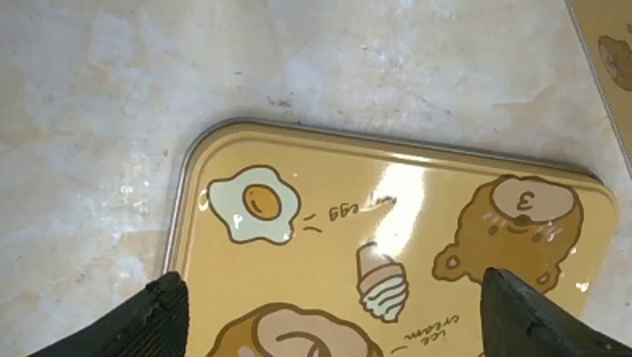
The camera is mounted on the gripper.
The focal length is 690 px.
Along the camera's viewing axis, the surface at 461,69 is twenty-six centimetres out.
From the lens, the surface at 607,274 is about thirty-two centimetres away.
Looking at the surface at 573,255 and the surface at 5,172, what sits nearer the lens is the surface at 5,172.
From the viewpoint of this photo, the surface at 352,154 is twenty-five centimetres away.
